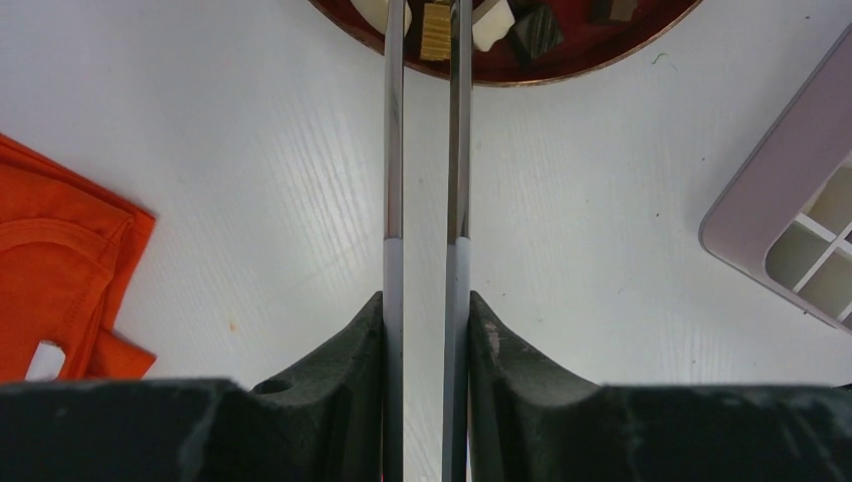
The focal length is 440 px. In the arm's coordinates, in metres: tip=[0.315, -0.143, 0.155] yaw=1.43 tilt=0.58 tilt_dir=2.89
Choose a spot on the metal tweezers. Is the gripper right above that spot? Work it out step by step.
Metal tweezers: pixel (453, 457)
Where the gripper would land: (412, 205)
Offset right in the picture ≈ 0.003 m
Offset up in the picture ≈ -0.023 m
Picture right, in the arm's axes = (cos(yaw), sin(yaw)) = (cos(1.43), sin(1.43)) = (0.140, 0.990)
Picture up, in the arm's axes = (-sin(yaw), cos(yaw)) = (-0.990, 0.140)
Move = offset right × picture right + offset up × picture up = 0.003 × (0.140, 0.990) + (-0.023) × (-0.990, 0.140) = (0.023, 0.000) m
Goal = tip + move = (0.315, -0.143) + (0.023, 0.000) = (0.338, -0.143) m
Length of the move = √(0.023² + 0.000²) = 0.023 m
Lined up (within 0.02 m)? 0.023 ≥ 0.02, so no
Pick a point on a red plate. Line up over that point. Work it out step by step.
Red plate: pixel (596, 45)
Where the gripper would land: (412, 205)
Offset right in the picture ≈ 0.111 m
Offset up in the picture ≈ 0.096 m
Picture right, in the arm's axes = (cos(yaw), sin(yaw)) = (cos(1.43), sin(1.43)) = (0.140, 0.990)
Picture up, in the arm's axes = (-sin(yaw), cos(yaw)) = (-0.990, 0.140)
Move = offset right × picture right + offset up × picture up = 0.111 × (0.140, 0.990) + 0.096 × (-0.990, 0.140) = (-0.080, 0.123) m
Goal = tip + move = (0.315, -0.143) + (-0.080, 0.123) = (0.235, -0.020) m
Length of the move = √((-0.080)² + 0.123²) = 0.147 m
Lined up before moving (within 0.02 m)? 0.147 ≥ 0.02, so no
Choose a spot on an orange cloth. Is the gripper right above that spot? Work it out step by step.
Orange cloth: pixel (75, 233)
Where the gripper would land: (412, 205)
Offset right in the picture ≈ -0.193 m
Offset up in the picture ≈ -0.005 m
Picture right, in the arm's axes = (cos(yaw), sin(yaw)) = (cos(1.43), sin(1.43)) = (0.140, 0.990)
Picture up, in the arm's axes = (-sin(yaw), cos(yaw)) = (-0.990, 0.140)
Move = offset right × picture right + offset up × picture up = -0.193 × (0.140, 0.990) + (-0.005) × (-0.990, 0.140) = (-0.022, -0.192) m
Goal = tip + move = (0.315, -0.143) + (-0.022, -0.192) = (0.293, -0.335) m
Length of the move = √((-0.022)² + (-0.192)²) = 0.193 m
Lined up (within 0.02 m)? 0.193 ≥ 0.02, so no
